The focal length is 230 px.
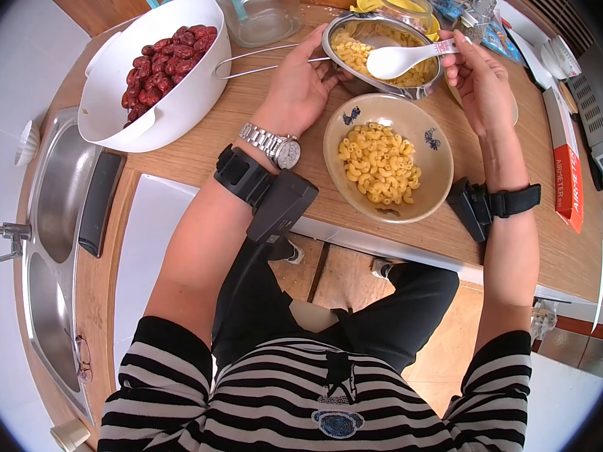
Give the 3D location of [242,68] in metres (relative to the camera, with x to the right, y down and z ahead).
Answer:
(-0.082, -0.222, 0.265)

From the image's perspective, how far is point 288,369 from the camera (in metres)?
0.212

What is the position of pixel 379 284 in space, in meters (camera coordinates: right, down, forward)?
(0.340, 0.256, 0.955)

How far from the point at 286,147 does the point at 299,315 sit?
17.15 inches

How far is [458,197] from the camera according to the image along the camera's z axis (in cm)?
20.0

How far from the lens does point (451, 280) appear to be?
0.485m

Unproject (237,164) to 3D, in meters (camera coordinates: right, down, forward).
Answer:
(-0.056, -0.054, 0.193)

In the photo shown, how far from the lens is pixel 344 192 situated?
0.622ft

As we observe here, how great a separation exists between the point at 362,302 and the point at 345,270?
162 millimetres

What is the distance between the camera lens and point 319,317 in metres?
0.544

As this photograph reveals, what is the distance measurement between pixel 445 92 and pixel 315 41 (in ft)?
0.658

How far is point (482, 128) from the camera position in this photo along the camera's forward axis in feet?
0.537

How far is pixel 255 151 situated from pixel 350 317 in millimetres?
431

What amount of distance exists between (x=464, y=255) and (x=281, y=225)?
217 millimetres

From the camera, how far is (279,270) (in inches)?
38.95

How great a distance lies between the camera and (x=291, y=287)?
3.211 ft

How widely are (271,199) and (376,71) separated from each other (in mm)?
206

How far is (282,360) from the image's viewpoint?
225mm
